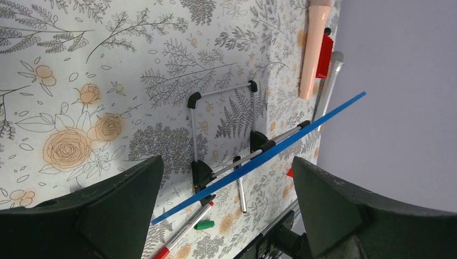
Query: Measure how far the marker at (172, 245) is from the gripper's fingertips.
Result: about 25.9 centimeters
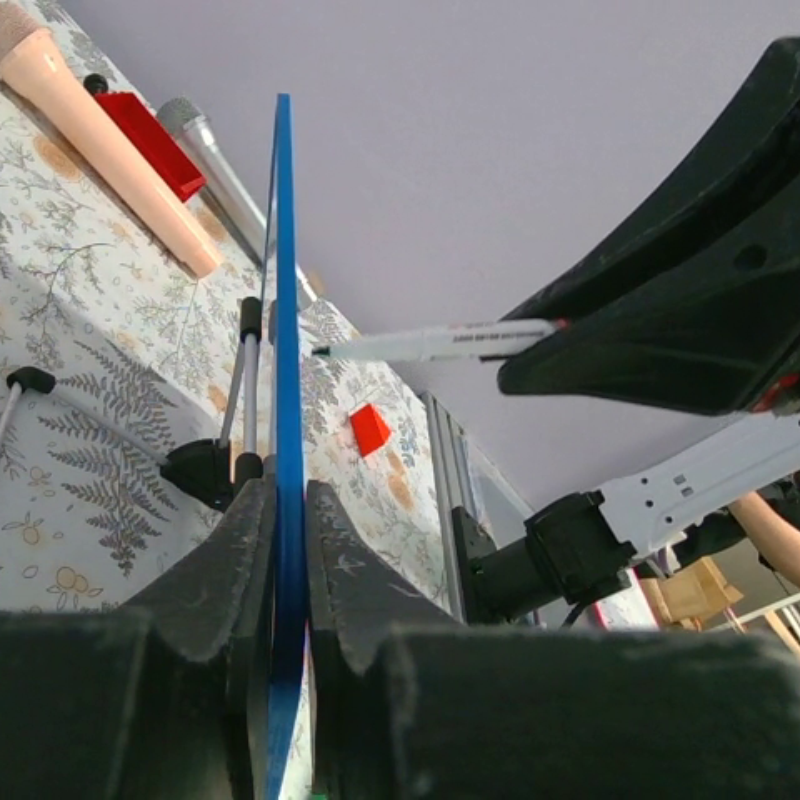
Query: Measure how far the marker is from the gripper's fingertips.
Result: about 10.8 centimeters
